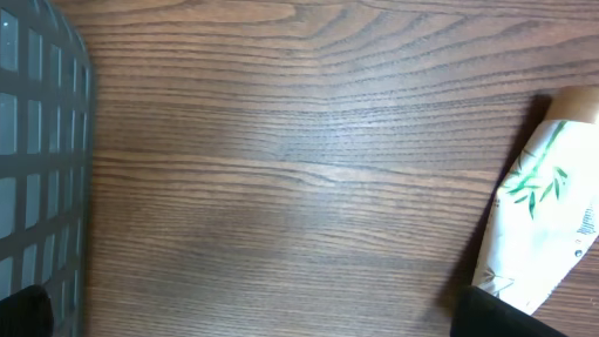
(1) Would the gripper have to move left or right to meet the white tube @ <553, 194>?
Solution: right
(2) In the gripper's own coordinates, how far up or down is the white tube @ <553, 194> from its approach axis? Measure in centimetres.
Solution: down by 5.9
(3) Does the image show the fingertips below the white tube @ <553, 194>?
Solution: yes
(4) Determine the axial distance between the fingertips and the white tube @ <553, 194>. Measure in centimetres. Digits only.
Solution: 16.3
